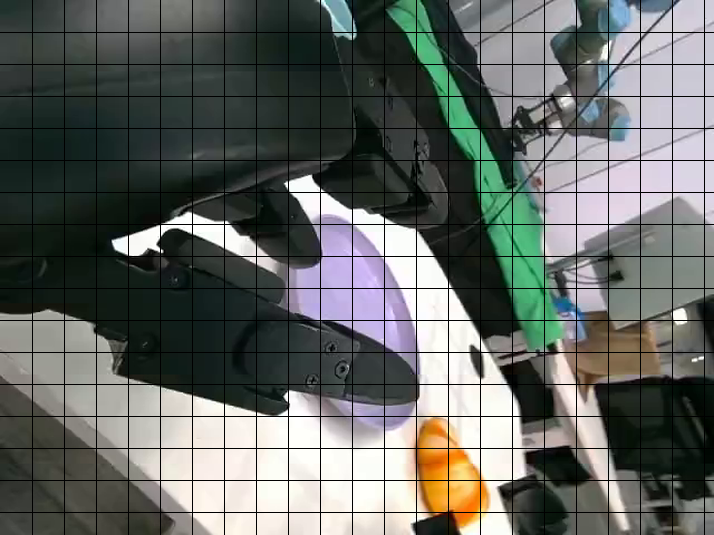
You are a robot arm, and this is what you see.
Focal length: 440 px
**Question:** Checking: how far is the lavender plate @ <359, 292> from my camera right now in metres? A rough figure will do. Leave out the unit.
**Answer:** 0.4

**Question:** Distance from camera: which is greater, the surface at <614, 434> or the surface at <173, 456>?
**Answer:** surface at <614, 434>

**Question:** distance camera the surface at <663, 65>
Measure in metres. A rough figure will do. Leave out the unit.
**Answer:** 1.8

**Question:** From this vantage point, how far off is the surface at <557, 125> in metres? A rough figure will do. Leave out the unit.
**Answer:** 1.2

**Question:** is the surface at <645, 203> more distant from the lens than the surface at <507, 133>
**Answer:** yes

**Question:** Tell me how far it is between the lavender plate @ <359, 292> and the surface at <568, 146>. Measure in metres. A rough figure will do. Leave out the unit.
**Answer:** 2.0

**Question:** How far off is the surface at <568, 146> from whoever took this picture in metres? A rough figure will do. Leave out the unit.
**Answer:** 2.1

